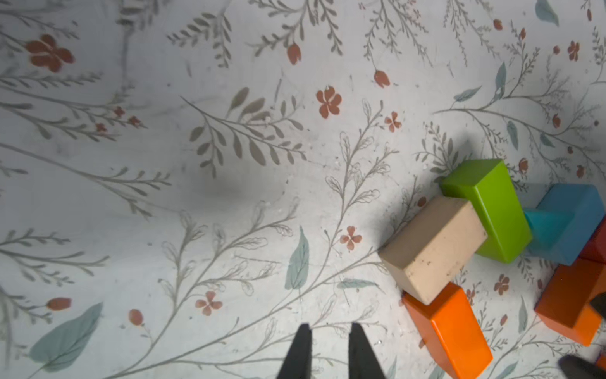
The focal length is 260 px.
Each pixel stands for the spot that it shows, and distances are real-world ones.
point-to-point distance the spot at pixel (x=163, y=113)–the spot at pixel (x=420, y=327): 19.2 centimeters
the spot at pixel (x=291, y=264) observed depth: 15.2 centimeters
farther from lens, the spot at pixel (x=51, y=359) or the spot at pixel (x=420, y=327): the spot at pixel (x=420, y=327)
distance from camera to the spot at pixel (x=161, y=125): 13.2 centimeters
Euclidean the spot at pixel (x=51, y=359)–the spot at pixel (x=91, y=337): 1.6 centimeters
